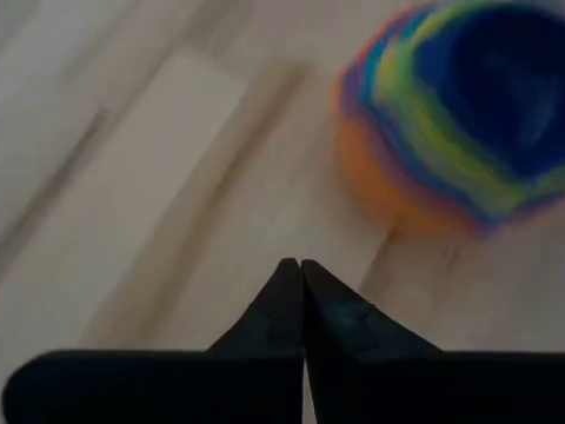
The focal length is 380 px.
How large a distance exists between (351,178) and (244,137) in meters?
0.054

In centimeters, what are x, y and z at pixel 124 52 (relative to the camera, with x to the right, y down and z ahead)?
(-7.7, -7.8, 18.2)

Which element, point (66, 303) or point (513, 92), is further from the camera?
point (66, 303)

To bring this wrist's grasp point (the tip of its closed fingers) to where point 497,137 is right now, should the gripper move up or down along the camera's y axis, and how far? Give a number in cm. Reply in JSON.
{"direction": "up", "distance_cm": 4.4}

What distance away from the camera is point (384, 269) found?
17.5 cm

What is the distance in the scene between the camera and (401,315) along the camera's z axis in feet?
0.565

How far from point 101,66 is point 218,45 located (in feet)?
0.187

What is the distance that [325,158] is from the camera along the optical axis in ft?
0.595

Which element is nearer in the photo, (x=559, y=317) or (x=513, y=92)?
(x=513, y=92)

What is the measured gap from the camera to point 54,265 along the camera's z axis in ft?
0.537

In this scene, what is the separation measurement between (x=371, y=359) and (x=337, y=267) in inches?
4.60

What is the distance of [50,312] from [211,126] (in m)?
0.109

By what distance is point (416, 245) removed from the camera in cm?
17.8

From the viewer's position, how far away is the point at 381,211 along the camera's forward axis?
17.9 cm

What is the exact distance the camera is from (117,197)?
171 mm

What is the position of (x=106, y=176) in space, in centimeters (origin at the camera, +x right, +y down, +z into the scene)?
(-8.1, -1.7, 17.2)

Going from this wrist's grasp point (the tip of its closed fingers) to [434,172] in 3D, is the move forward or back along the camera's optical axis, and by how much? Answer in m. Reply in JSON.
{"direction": "forward", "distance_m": 0.027}

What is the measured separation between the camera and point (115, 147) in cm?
17.4

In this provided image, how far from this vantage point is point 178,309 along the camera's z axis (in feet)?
0.541

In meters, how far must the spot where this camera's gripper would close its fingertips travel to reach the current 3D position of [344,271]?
0.068

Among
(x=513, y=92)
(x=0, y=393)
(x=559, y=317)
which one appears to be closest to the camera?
(x=513, y=92)

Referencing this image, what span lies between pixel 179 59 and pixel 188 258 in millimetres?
97

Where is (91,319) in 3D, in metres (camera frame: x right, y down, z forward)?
(-0.083, 0.047, 0.161)

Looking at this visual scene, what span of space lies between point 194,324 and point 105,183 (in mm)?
76

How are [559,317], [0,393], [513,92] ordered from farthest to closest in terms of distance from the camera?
[559,317] > [0,393] > [513,92]

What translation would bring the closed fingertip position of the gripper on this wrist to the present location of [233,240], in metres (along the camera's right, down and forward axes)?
(-0.028, -0.007, 0.062)

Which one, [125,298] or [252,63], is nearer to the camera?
[125,298]
